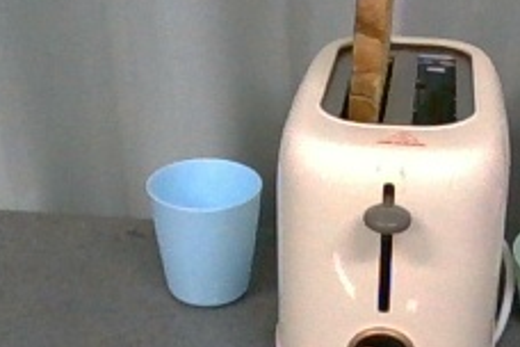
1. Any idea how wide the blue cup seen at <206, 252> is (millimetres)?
Approximately 67 mm.
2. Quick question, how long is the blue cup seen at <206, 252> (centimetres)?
That's around 10.9 cm.
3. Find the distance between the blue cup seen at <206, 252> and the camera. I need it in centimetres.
That's 62.3 cm.
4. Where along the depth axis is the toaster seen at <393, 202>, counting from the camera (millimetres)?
477 mm.
